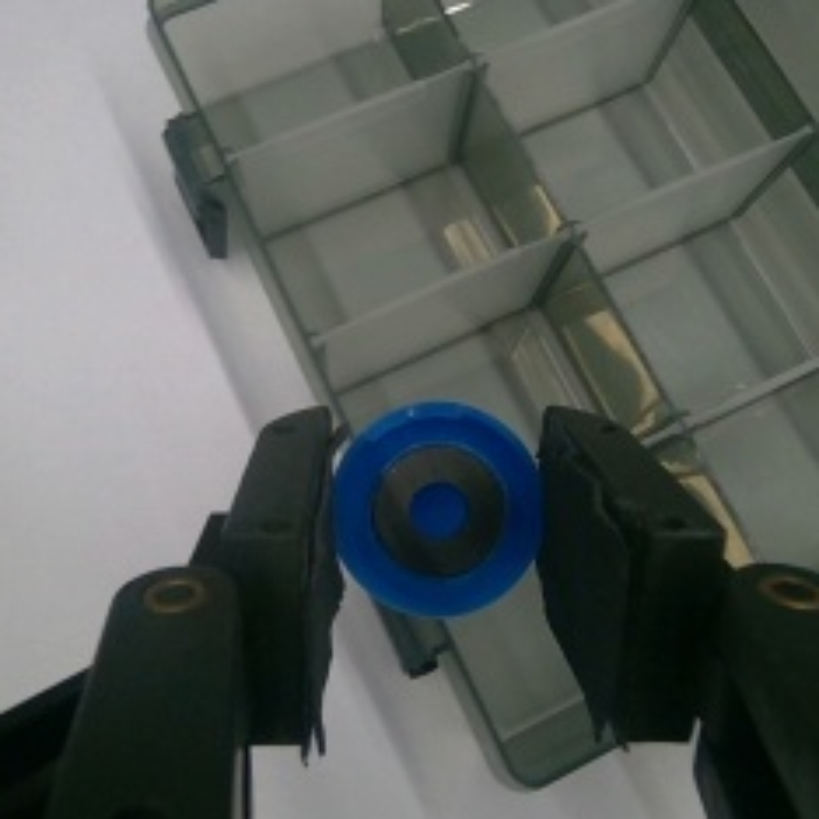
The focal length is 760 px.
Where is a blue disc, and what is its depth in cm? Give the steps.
Pixel: (428, 428)
Edges: (437, 404), (437, 614)
Size in the image = 614 - 404 = 210 px
Real size ≈ 2.6 cm
Depth = focal length × real size / size in the image = 760 × 2.6 / 210 = 9.4 cm
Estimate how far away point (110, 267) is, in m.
0.209
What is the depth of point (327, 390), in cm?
16.0
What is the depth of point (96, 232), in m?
0.212
